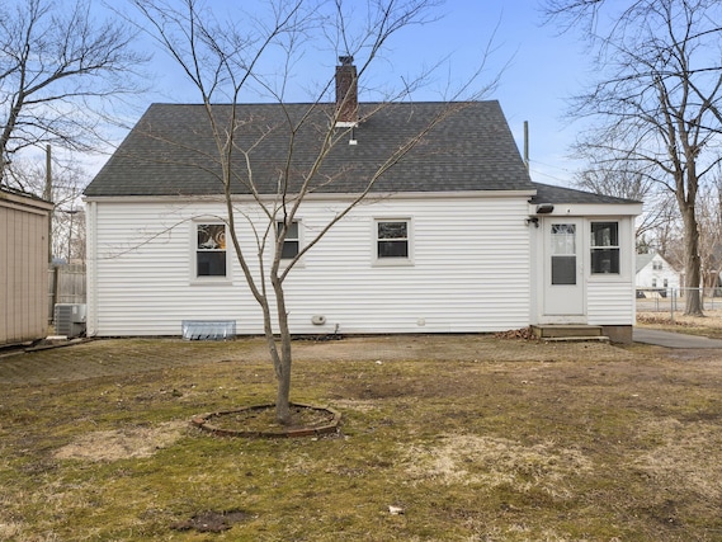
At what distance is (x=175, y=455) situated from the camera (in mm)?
4410

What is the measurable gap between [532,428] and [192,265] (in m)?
9.75

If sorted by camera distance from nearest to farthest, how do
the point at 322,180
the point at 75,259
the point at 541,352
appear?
1. the point at 541,352
2. the point at 322,180
3. the point at 75,259

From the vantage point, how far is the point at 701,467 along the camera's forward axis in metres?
4.11

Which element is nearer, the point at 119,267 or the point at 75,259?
the point at 119,267

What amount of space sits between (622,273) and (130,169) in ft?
38.1

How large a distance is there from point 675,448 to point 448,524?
248 cm

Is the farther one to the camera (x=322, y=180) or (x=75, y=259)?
(x=75, y=259)

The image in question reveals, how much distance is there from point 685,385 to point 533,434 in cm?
343

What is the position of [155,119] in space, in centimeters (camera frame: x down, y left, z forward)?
(-412, 559, 1570)

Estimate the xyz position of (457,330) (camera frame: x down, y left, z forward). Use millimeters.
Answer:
(1364, -2212, 13030)

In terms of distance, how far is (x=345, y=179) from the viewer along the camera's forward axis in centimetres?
1339

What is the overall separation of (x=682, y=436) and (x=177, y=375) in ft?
20.7

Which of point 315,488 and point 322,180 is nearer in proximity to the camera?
point 315,488

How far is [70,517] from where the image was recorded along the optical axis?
129 inches

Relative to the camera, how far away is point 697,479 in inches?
153

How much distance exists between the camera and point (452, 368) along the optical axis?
856cm

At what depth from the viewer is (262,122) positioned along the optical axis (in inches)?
594

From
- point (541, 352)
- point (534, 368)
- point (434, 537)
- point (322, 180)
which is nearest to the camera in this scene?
point (434, 537)

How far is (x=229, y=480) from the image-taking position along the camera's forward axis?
3.84 metres

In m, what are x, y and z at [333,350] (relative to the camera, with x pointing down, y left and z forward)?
(1.50, 0.52, 10.73)

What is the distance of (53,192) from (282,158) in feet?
70.5

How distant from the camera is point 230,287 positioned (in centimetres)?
1310
